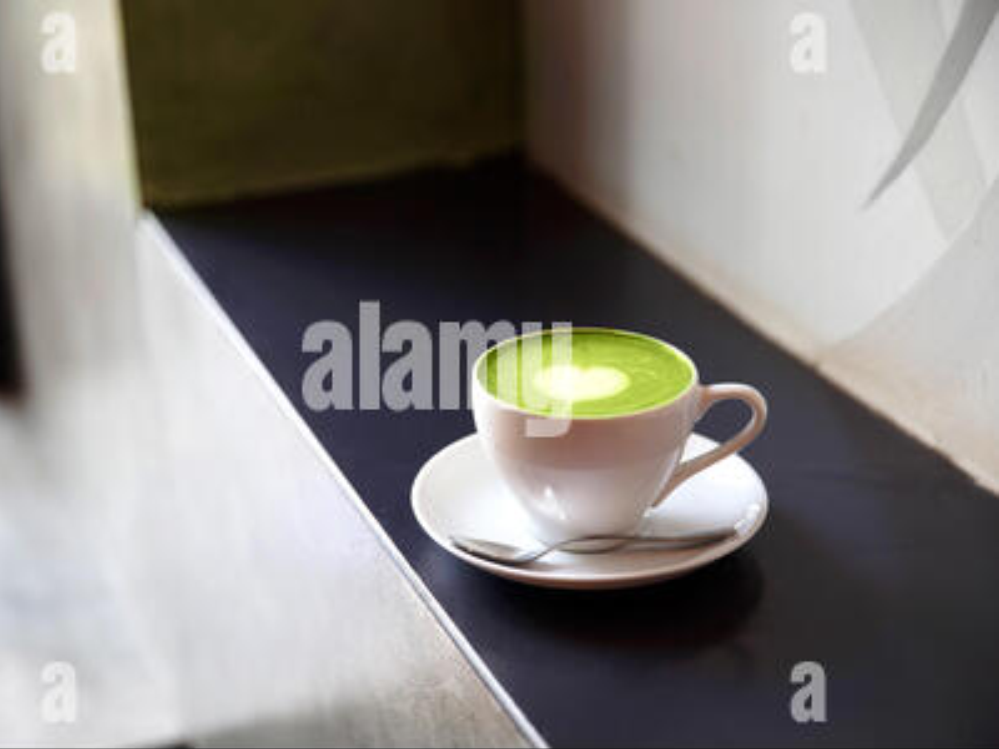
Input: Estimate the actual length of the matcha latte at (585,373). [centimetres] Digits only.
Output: 9.4
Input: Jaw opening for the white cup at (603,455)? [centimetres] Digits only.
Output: 9.4
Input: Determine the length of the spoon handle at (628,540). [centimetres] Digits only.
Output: 12.0
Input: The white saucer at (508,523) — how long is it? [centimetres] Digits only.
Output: 15.5
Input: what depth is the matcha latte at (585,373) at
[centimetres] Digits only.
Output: 100.4
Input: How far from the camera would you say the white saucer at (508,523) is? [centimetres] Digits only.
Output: 102.1
